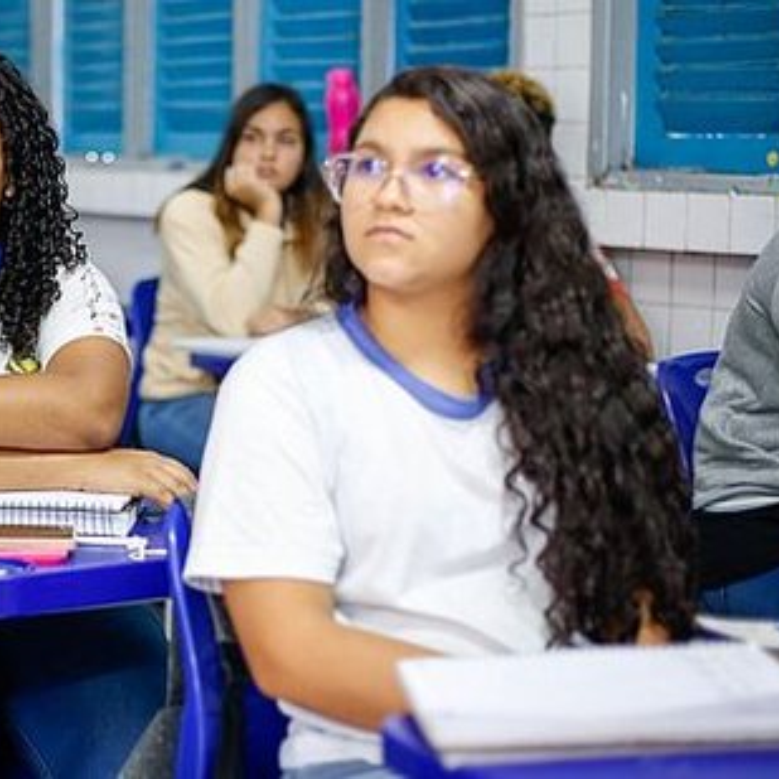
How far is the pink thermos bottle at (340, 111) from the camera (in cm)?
591.0
